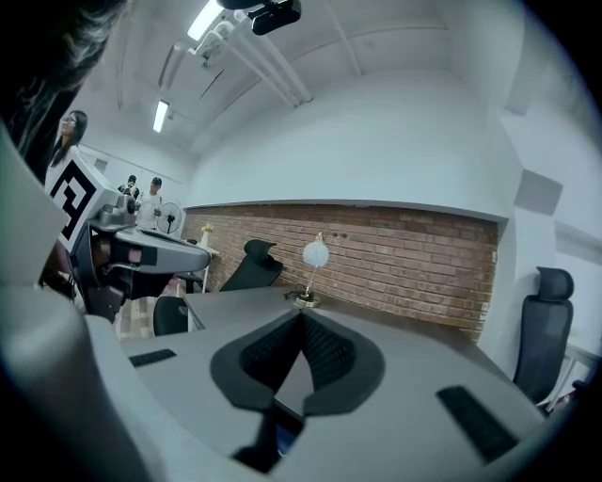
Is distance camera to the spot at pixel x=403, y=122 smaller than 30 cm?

no

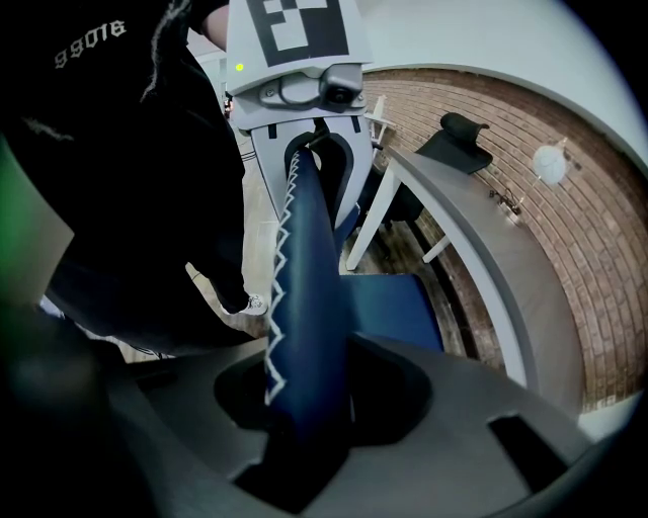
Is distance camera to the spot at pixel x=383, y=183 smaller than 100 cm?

yes

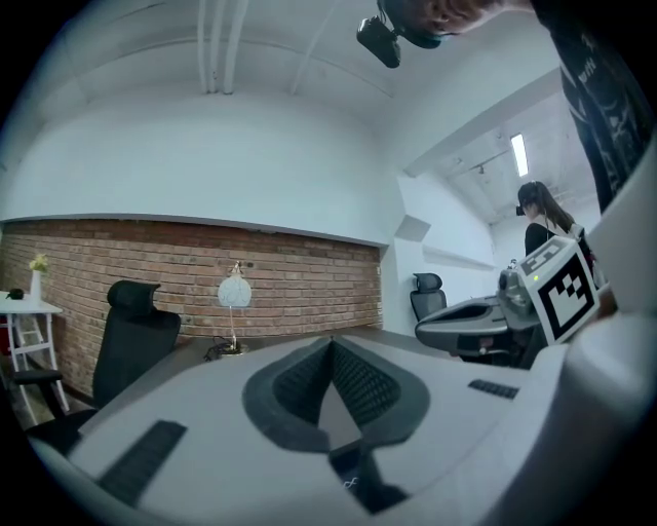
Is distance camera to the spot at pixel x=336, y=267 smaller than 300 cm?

yes

